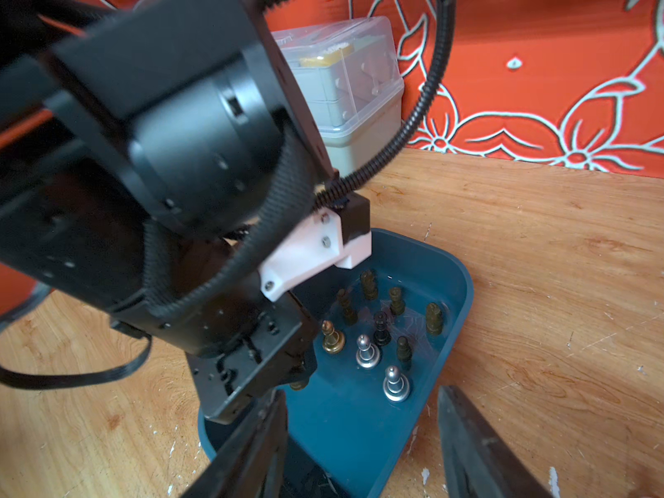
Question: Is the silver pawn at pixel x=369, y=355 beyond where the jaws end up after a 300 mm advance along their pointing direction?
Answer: no

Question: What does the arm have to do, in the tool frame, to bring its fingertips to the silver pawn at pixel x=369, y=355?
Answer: 5 mm to the right, 133 mm down and 142 mm forward

